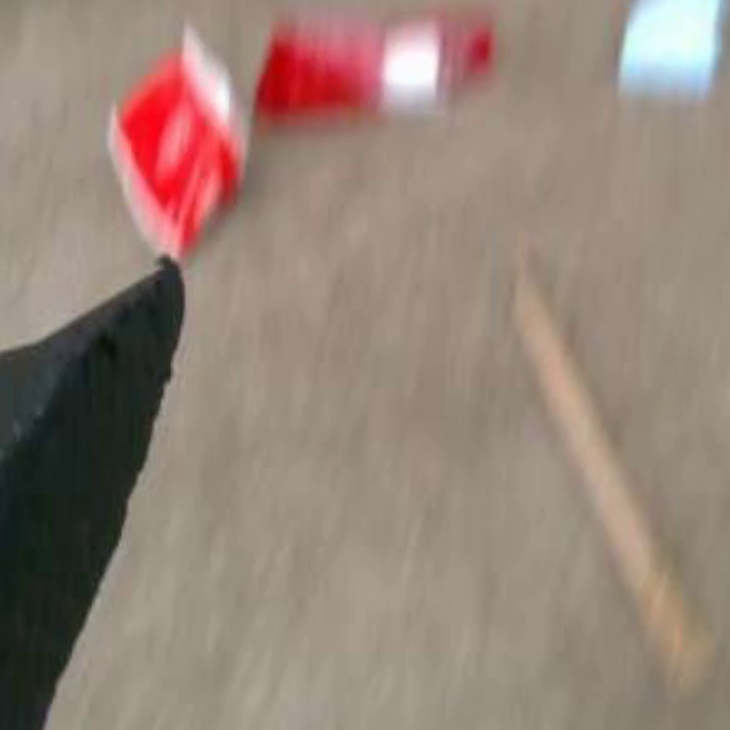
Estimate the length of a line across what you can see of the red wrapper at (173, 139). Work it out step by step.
True size ≈ 12.6 cm
Endpoints: (128, 99), (234, 195)
Size in pixels = √((234 - 128)² + (195 - 99)²) = 143 px
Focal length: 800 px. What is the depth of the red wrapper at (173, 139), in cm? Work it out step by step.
Depth = focal length · true size / size in pixels = 800 · 12.6 / 143 = 70.5 cm
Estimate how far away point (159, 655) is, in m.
0.44
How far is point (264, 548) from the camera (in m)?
0.47
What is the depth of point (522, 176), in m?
0.64
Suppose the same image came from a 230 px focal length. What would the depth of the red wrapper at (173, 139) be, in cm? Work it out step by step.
Depth = focal length · true size / size in pixels = 230 · 12.6 / 143 = 20.3 cm
